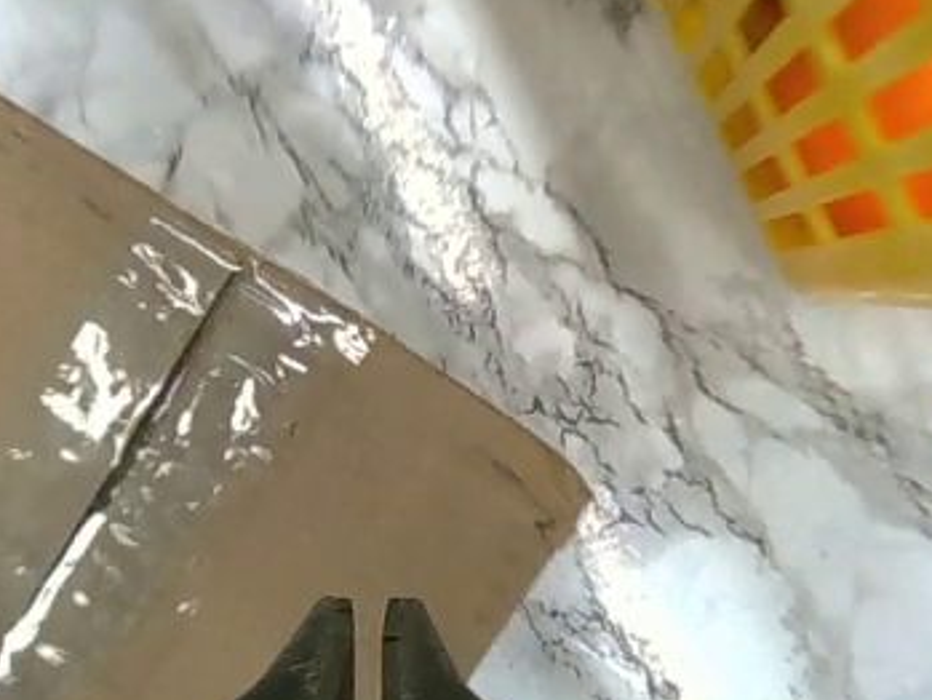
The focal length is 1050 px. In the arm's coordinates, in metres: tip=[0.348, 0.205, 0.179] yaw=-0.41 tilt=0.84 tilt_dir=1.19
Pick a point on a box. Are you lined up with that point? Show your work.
Box: pixel (36, 455)
Spot straight below the gripper: (393, 578)
Error right in the image: about -0.072 m
Error up in the image: about 0.025 m
Image right, in the arm's axes = (cos(yaw), sin(yaw)) = (cos(-0.41), sin(-0.41)) = (0.917, -0.399)
Image up, in the arm's axes = (-sin(yaw), cos(yaw)) = (0.399, 0.917)
Move = error right * image right + error up * image up = -0.072 * (0.917, -0.399) + 0.025 * (0.399, 0.917) = (-0.056, 0.052) m
Goal = tip + move = (0.348, 0.205) + (-0.056, 0.052) = (0.292, 0.257) m
Length of the move = sqrt((-0.056)^2 + 0.052^2) = 0.076 m
Lined up (within 0.02 m)? 0.076 >= 0.02, so no
